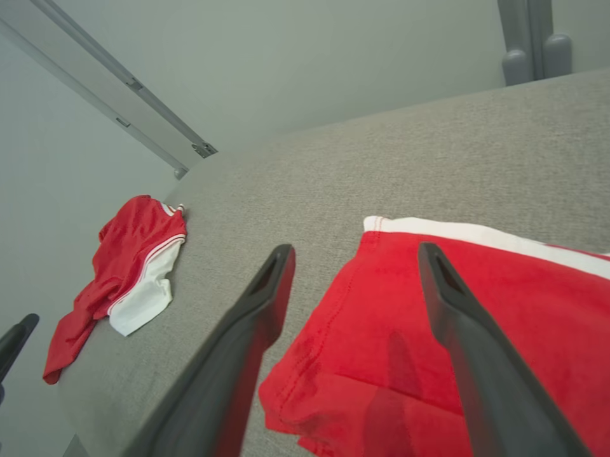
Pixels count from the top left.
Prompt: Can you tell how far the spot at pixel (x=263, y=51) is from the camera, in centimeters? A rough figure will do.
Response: 65

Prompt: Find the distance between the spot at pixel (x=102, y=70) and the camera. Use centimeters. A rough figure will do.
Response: 87

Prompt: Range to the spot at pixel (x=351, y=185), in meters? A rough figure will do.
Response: 0.29

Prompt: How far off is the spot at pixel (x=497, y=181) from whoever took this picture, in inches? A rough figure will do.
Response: 8

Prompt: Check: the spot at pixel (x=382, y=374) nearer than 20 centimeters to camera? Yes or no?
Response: Yes.

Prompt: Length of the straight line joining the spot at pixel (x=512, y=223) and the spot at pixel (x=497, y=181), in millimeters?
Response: 38

